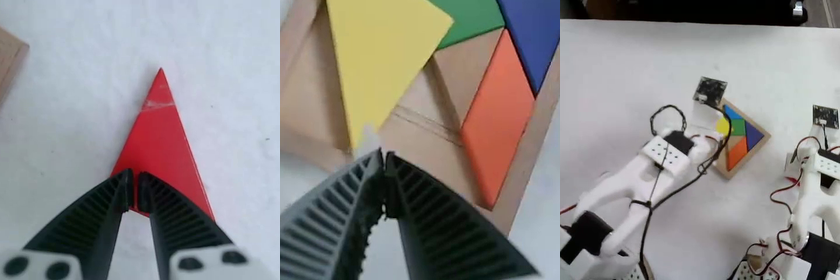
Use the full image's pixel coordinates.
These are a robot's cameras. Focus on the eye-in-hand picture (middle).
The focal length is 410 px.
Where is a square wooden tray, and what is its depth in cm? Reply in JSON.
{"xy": [298, 95], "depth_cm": 16.5}
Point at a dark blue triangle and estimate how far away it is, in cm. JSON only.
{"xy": [531, 18], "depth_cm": 17.7}
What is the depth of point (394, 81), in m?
0.163
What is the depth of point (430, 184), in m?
0.109
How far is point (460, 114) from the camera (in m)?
0.170
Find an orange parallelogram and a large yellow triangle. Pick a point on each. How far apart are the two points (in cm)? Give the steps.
Orange parallelogram: at (498, 119), depth ≈ 17.1 cm
Large yellow triangle: at (375, 35), depth ≈ 16.3 cm
Difference across the image ≈ 6.1 cm
Depth difference = 17.1 - 16.3 = 0.8 cm
Total distance = sqrt(difference across the image^2 + depth difference^2) = sqrt(6.1^2 + 0.8^2) = 6.2 cm
